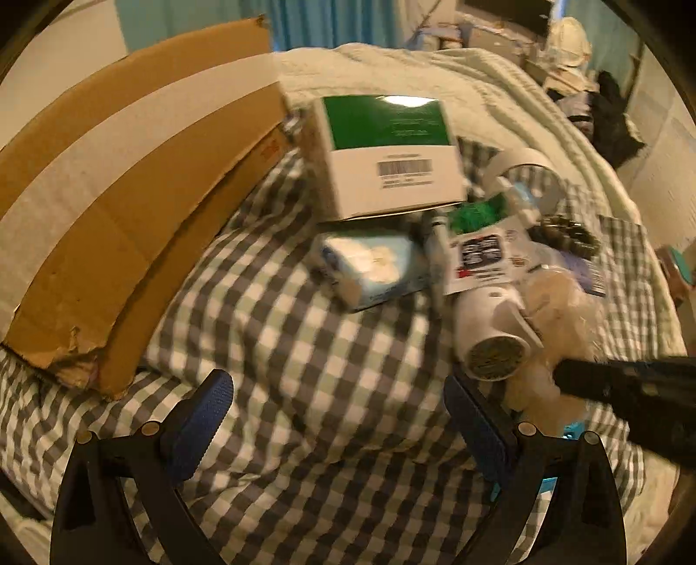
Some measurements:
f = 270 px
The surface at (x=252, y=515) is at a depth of 104 millimetres.
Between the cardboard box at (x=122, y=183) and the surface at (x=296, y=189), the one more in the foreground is the cardboard box at (x=122, y=183).
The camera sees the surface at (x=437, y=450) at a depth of 129 millimetres.
